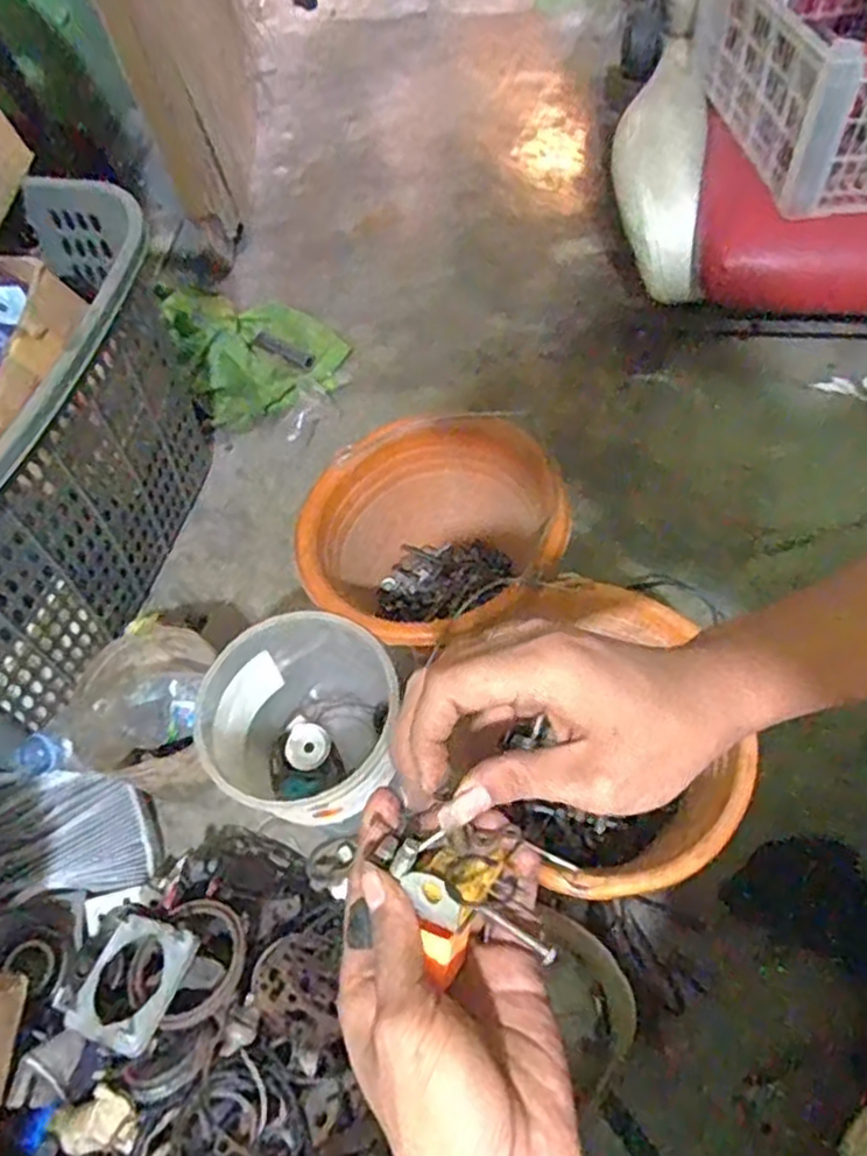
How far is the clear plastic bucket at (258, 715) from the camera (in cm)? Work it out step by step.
Edge pixels: (303, 610), (303, 827)
Actual size ≈ 20.0 cm
Size in pixels = 827 − 610 = 217 px
Focal length ≈ 760 px
Depth = focal length × actual size / size in pixels = 760 × 20.0 / 217 = 70.0 cm
